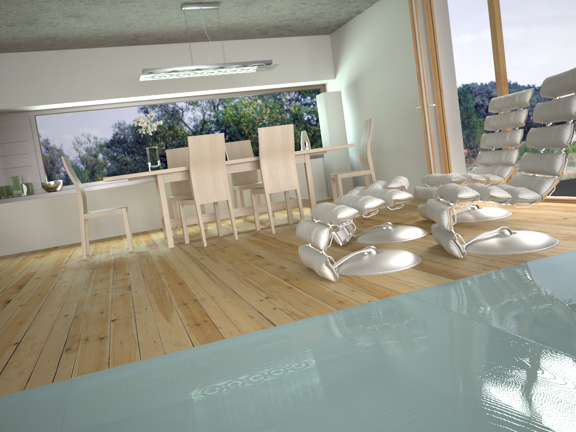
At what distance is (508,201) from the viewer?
2728 mm

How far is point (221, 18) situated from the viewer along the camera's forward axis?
592 cm

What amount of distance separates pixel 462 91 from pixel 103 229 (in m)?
15.4

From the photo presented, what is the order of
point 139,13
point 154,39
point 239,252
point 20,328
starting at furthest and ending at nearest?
point 154,39
point 139,13
point 239,252
point 20,328

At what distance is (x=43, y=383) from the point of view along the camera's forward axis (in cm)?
183

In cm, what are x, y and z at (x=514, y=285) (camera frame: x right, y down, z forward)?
(100, 37, 220)

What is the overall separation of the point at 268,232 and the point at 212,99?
316cm

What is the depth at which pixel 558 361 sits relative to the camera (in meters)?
1.45

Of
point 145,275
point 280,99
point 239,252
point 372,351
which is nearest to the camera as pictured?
point 372,351

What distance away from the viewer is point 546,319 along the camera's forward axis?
1768 millimetres

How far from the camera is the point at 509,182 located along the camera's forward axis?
317 cm

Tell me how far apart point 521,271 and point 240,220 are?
430 centimetres

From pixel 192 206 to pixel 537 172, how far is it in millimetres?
4839

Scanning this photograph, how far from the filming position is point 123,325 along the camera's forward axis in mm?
2427

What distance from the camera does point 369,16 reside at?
6378 mm

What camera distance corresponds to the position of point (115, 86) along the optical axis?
6525 millimetres

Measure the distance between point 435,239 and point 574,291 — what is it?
45.5 inches

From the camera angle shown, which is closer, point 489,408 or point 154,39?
point 489,408

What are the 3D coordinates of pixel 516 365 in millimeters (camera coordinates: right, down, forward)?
(669, 482, 1458)

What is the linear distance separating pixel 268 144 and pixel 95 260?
1971 millimetres

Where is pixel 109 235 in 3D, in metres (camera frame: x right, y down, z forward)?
(-2.35, 0.46, 6.56)

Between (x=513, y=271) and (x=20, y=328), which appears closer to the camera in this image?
(x=513, y=271)

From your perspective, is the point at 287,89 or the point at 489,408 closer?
the point at 489,408
